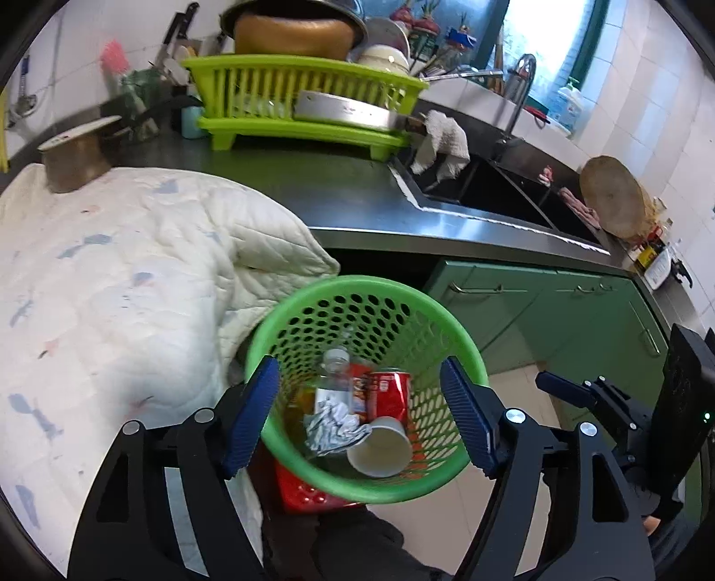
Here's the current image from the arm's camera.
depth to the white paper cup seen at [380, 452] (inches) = 11.1
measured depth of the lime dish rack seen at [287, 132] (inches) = 16.0
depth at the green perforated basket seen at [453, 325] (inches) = 13.5
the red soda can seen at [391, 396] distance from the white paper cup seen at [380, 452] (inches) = 4.1
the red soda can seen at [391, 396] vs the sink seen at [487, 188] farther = sink
